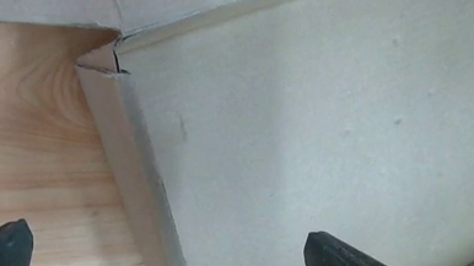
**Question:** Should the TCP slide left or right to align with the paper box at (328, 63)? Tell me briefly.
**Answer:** To center on the paper box at (328, 63), the arm must translate right.

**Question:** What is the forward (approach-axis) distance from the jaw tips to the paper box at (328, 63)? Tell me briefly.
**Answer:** The approach-axis offset between the TCP and the paper box at (328, 63) is 97 millimeters.

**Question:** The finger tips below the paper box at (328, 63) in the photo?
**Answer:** Yes.

